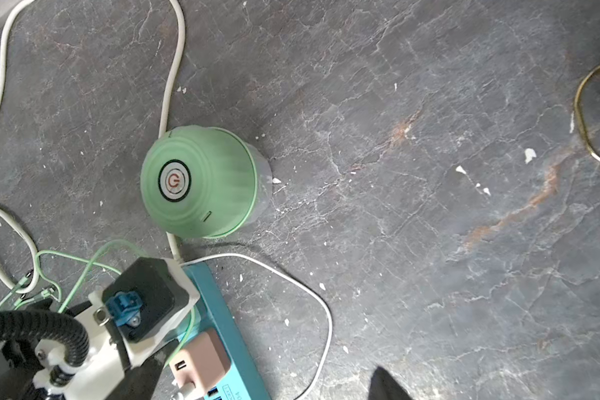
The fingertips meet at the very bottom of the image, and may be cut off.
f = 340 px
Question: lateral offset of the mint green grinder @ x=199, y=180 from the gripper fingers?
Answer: 4.6 cm left

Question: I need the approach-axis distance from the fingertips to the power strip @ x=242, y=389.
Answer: 14.1 cm

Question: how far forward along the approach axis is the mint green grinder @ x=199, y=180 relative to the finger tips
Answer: 15.3 cm

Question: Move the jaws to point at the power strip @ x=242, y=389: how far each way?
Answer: 2.1 cm left; 20.7 cm down

